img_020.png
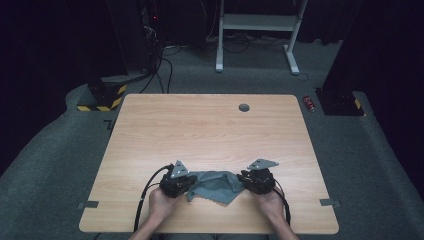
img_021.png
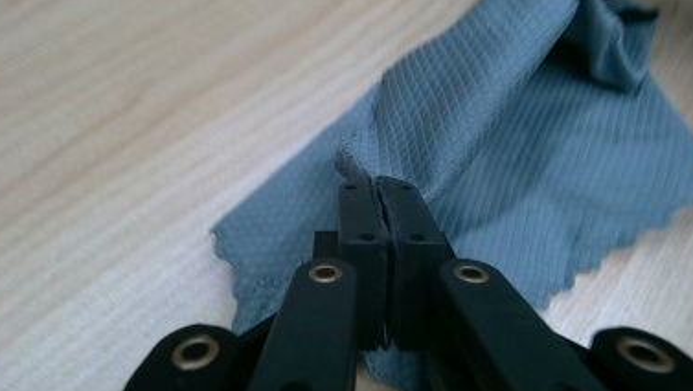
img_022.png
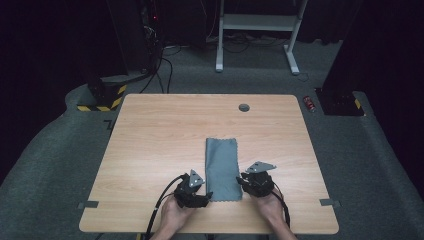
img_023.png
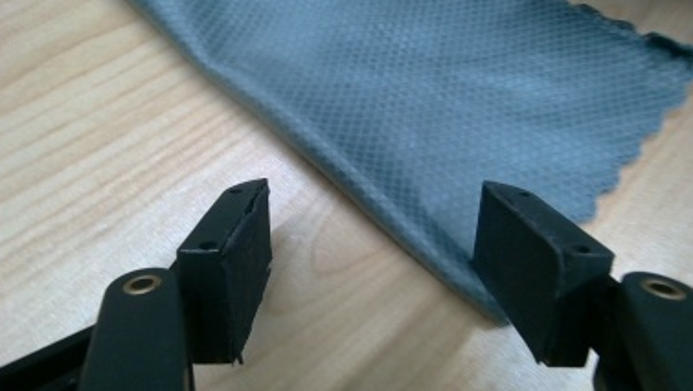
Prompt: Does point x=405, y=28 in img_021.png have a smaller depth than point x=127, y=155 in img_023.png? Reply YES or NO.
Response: NO

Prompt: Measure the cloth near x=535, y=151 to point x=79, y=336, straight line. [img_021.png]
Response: 161 millimeters

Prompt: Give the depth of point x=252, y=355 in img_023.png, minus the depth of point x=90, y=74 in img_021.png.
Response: -64 millimeters

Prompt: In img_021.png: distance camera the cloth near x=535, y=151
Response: 147 millimeters

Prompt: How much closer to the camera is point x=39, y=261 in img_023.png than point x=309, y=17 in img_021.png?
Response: 84 millimeters

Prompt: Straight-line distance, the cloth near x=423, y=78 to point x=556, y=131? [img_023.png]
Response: 46 millimeters

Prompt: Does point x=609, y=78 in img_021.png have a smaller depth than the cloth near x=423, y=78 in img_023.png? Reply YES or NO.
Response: NO

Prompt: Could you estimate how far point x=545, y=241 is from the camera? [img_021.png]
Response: 120 millimeters

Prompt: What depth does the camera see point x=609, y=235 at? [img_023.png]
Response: 116 millimeters

